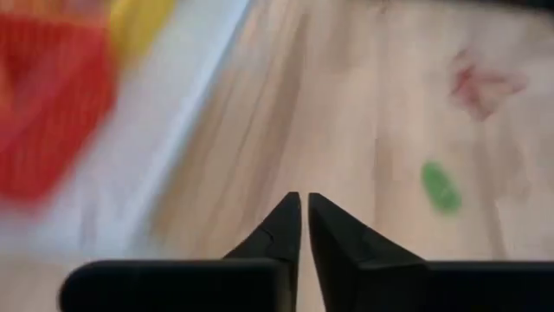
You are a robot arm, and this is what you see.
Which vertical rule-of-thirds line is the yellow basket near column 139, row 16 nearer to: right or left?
left
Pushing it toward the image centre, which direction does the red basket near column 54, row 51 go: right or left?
right
